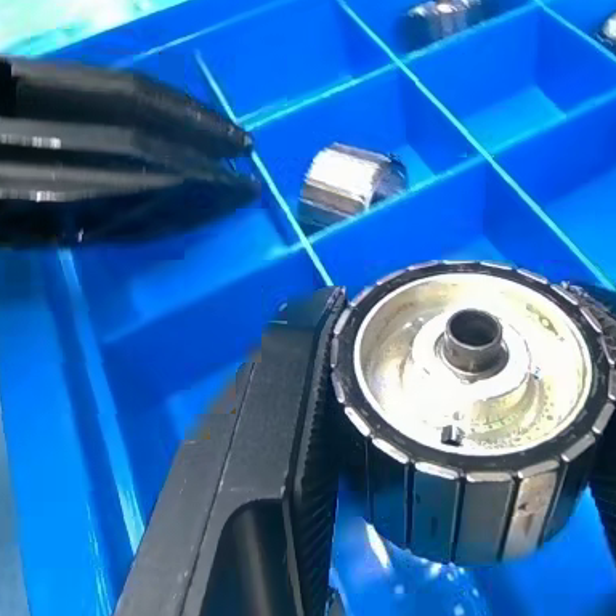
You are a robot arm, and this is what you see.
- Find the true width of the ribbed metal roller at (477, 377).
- About 31 mm across.
